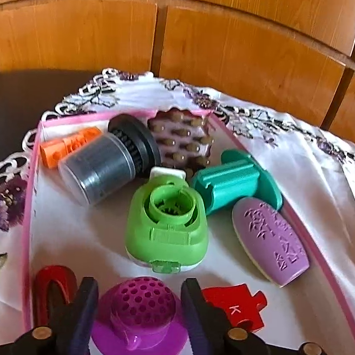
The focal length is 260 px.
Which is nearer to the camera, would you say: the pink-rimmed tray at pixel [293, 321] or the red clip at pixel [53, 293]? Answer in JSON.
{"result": "red clip"}

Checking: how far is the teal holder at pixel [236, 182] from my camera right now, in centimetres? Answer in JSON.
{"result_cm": 19.1}

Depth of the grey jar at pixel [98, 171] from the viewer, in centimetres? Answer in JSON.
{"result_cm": 16.7}

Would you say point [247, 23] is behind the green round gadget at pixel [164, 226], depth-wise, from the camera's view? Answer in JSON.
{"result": true}

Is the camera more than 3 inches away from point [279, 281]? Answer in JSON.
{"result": true}

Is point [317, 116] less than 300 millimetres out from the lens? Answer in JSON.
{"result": false}

